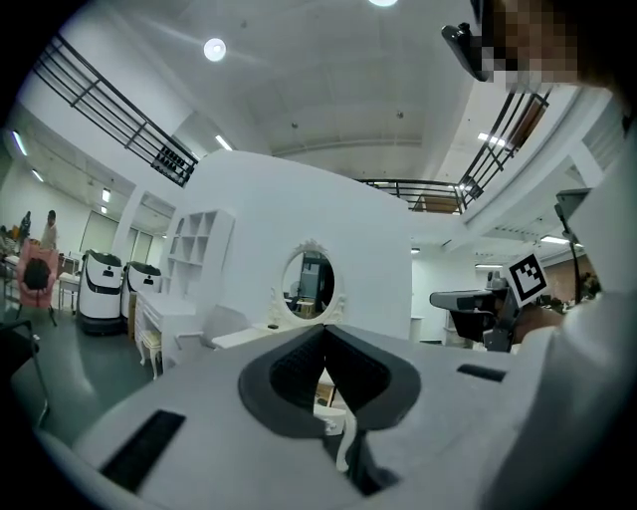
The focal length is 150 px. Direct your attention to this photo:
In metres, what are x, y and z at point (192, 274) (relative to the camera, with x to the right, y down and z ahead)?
(-1.455, 0.253, 1.399)

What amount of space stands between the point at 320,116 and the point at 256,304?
197.38 inches

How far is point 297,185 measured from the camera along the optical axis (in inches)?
61.78

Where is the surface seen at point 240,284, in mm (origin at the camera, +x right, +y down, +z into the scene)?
(-804, 324, 1390)

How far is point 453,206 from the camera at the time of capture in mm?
2566

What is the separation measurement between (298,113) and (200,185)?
136.09 inches

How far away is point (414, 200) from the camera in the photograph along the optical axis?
2.960 meters

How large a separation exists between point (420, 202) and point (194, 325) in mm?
4288

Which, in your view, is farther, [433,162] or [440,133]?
[433,162]

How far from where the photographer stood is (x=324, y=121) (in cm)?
364.6

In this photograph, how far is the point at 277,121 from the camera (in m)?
3.661

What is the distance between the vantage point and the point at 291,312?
1.179 metres

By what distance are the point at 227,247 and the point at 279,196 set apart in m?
0.839

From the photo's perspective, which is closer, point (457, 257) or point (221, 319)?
point (221, 319)

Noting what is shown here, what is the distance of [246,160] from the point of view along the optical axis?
1.997 m

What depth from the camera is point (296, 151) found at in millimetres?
4845

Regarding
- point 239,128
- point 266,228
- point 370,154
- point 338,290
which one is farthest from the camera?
point 370,154
